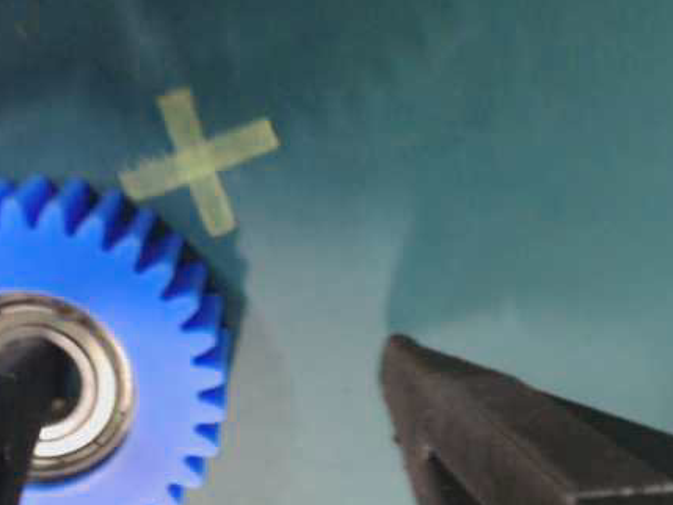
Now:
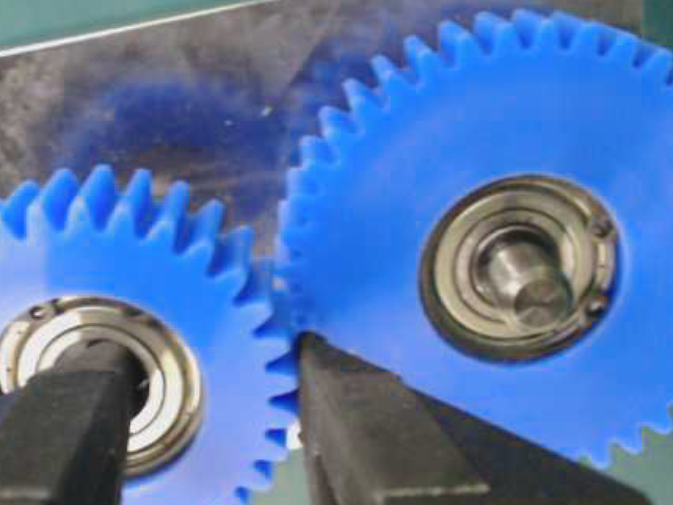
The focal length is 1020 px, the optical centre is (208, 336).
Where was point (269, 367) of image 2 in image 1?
moved
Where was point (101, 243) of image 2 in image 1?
moved
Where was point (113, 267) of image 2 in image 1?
moved
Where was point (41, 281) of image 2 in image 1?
moved
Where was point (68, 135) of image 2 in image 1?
out of view
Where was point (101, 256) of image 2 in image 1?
moved
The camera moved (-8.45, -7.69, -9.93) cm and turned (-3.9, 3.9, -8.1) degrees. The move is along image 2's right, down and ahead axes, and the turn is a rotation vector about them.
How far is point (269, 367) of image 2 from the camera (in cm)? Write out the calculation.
Same point in image 1: it moved, so can't triangulate
Depth by eye ≈ 17.4 cm
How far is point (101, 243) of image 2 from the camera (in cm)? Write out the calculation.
Same point in image 1: it moved, so can't triangulate
Depth by eye ≈ 16.8 cm
